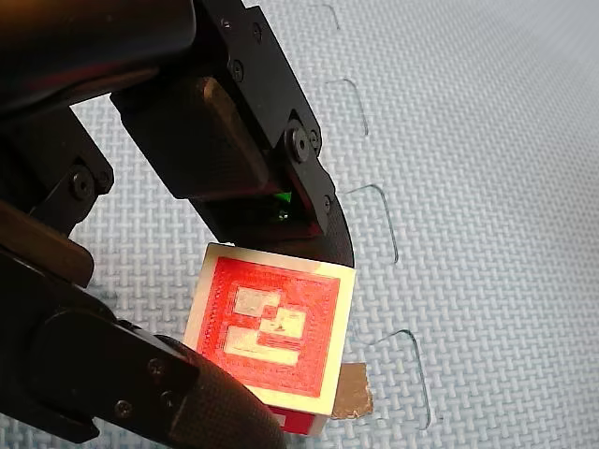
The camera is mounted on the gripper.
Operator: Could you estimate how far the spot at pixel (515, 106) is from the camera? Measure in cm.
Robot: It's roughly 26.9 cm from the lens.
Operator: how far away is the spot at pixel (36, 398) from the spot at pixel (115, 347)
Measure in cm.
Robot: Somewhere around 1.4 cm.
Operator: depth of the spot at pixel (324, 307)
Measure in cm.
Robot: 13.3 cm, roughly.
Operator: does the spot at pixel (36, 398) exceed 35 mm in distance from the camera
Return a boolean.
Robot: True
